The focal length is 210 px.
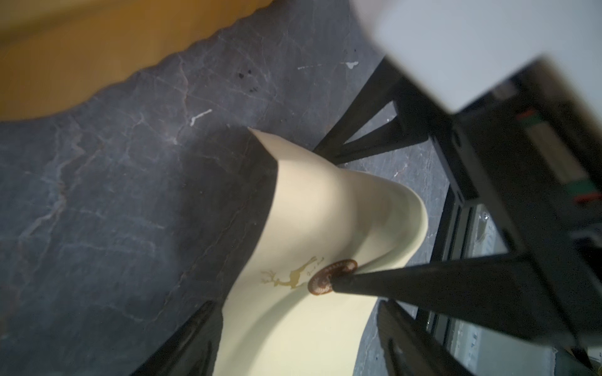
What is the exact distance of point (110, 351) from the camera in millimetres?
89

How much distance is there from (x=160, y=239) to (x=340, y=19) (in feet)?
0.649

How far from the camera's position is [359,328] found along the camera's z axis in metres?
0.162

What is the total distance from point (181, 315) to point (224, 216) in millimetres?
49

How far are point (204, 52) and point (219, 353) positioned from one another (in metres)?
0.150

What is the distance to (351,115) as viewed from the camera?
0.114 m

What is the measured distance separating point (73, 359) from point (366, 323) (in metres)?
0.172

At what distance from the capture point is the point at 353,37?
0.182 meters

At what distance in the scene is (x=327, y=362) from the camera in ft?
0.474

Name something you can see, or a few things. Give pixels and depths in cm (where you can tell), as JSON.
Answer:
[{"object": "round brown seal", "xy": [325, 276], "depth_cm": 12.5}, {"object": "envelope", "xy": [309, 212]}]

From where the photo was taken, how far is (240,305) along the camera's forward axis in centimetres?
11.7

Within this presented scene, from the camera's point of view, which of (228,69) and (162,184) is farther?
(228,69)

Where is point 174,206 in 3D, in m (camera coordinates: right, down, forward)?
(-0.062, 0.008, 0.104)

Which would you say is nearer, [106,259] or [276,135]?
[106,259]

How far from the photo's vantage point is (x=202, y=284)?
109 millimetres

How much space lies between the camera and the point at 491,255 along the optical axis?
7.2 cm

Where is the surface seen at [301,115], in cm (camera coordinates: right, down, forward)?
(0.2, -4.8, 14.8)

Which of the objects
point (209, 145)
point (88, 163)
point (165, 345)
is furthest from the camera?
point (209, 145)
